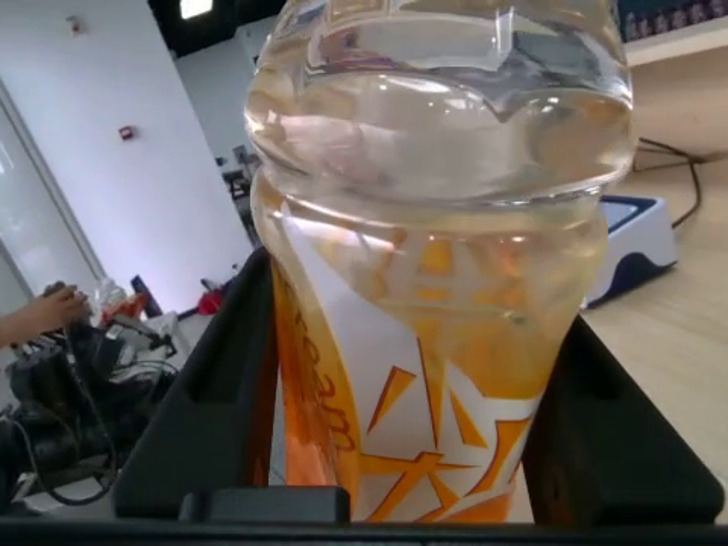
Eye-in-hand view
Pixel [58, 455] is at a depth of 581 millimetres.
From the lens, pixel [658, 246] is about 453 millimetres away.
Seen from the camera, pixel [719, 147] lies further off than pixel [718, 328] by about 361 millimetres.
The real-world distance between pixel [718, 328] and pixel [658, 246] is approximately 113 millimetres.
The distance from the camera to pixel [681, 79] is 732 millimetres.
